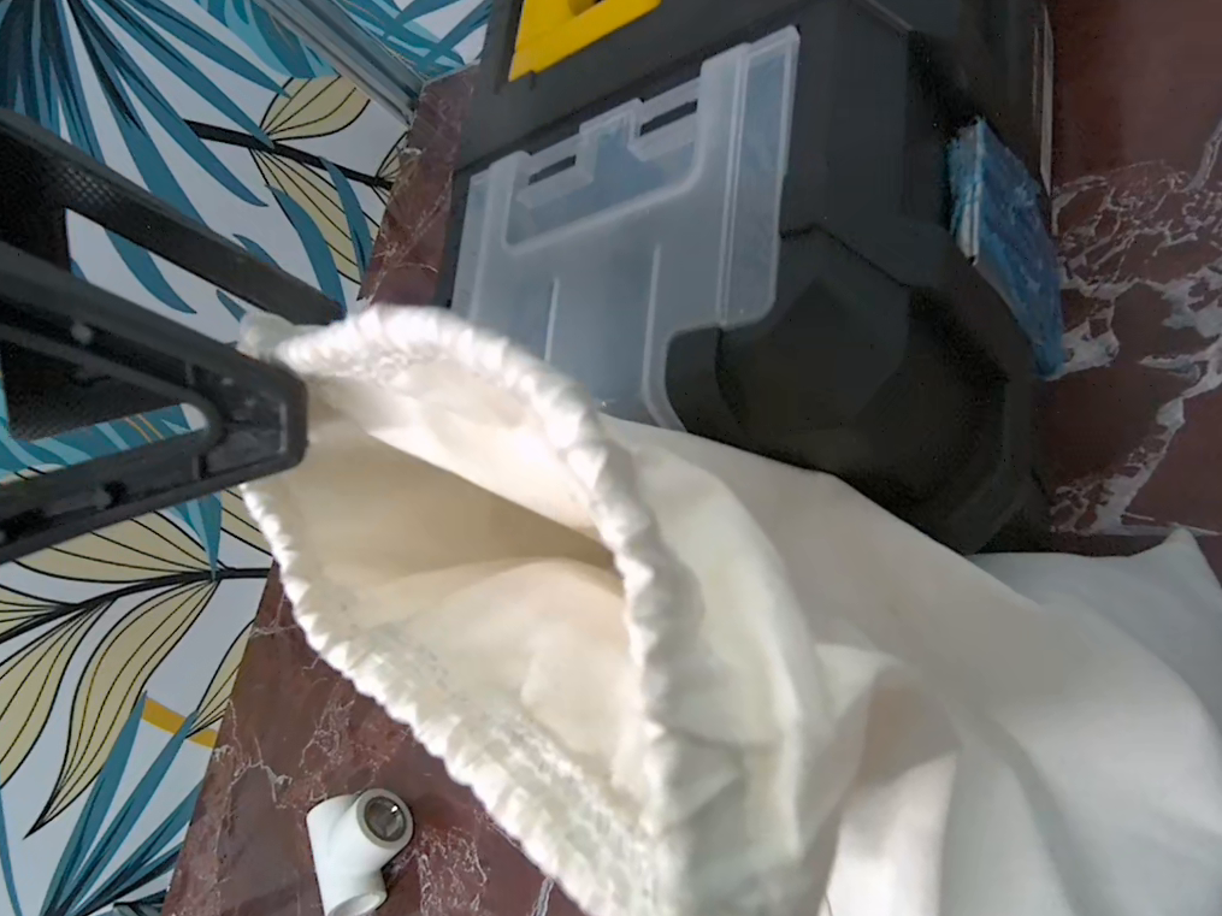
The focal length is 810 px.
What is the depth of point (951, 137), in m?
0.233
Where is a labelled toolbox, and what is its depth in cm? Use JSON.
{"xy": [765, 16], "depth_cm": 22.9}
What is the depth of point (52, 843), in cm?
63.9
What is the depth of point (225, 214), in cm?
69.6
